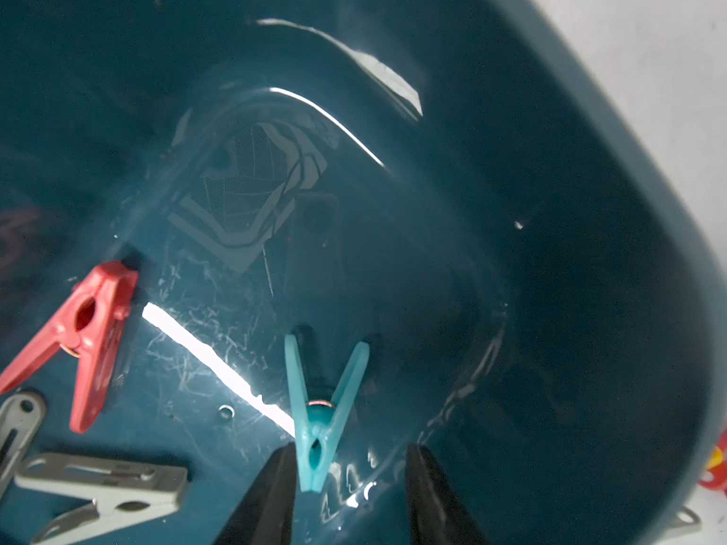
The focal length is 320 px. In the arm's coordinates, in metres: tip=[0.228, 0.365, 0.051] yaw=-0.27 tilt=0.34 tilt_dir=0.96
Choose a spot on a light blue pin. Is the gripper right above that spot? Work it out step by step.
Light blue pin: at (320, 418)
Going straight down, the gripper lands at: (349, 419)
Gap right in the image ≈ -0.011 m
Gap up in the image ≈ 0.001 m
Image right, in the arm's axes = (cos(yaw), sin(yaw)) = (cos(-0.27), sin(-0.27)) = (0.964, -0.267)
Image up, in the arm's axes = (-sin(yaw), cos(yaw)) = (0.267, 0.964)
Move = gap right × image right + gap up × image up = -0.011 × (0.964, -0.267) + 0.001 × (0.267, 0.964) = (-0.010, 0.004) m
New position = tip + move = (0.228, 0.365) + (-0.010, 0.004) = (0.218, 0.369) m
Distance to move = √((-0.010)² + 0.004²) = 0.011 m
Lined up (within 0.02 m)? 0.011 < 0.02, so yes
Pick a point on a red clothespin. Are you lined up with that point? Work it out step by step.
Red clothespin: at (84, 329)
Going straight down, the gripper lands at: (349, 419)
Gap right in the image ≈ -0.088 m
Gap up in the image ≈ 0.035 m
Image right, in the arm's axes = (cos(yaw), sin(yaw)) = (cos(-0.27), sin(-0.27)) = (0.964, -0.267)
Image up, in the arm's axes = (-sin(yaw), cos(yaw)) = (0.267, 0.964)
Move = gap right × image right + gap up × image up = -0.088 × (0.964, -0.267) + 0.035 × (0.267, 0.964) = (-0.075, 0.057) m
New position = tip + move = (0.228, 0.365) + (-0.075, 0.057) = (0.153, 0.422) m
Distance to move = √((-0.075)² + 0.057²) = 0.094 m
Lined up (within 0.02 m)? 0.094 ≥ 0.02, so no
